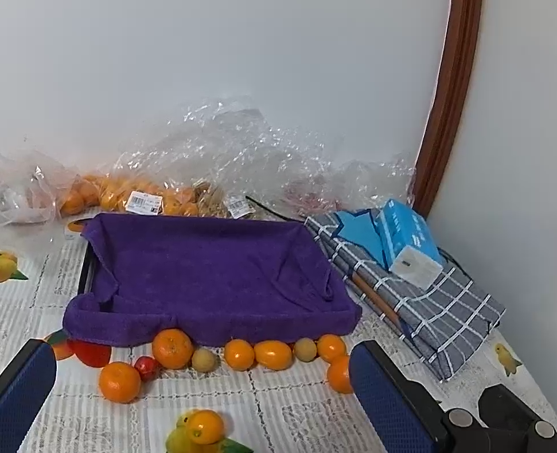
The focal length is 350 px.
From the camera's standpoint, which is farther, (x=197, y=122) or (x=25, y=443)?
(x=197, y=122)

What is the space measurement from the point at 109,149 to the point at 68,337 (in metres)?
0.379

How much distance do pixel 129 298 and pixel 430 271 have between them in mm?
449

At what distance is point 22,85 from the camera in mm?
461

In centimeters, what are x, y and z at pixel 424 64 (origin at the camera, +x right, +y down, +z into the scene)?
(35.5, -36.7, 70.8)

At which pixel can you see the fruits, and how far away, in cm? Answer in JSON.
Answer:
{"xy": [238, 353], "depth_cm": 34.3}

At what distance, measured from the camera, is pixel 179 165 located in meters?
0.601

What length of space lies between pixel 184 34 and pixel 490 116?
64.5 cm

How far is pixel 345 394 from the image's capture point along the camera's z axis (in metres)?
0.358

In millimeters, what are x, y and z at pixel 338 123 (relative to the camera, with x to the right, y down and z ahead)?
(131, -214, 714)

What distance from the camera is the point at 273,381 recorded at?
1.149 feet

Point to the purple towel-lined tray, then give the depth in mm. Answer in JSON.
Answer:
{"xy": [209, 279], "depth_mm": 459}

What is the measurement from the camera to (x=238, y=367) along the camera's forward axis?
34.2cm

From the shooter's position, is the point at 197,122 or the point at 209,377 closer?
the point at 209,377

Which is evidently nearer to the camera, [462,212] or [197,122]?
[197,122]

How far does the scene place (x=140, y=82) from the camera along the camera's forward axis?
54.4 centimetres

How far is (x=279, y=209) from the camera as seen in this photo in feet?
2.027

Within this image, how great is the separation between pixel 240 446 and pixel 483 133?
2.479 ft

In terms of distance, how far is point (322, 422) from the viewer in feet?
1.044
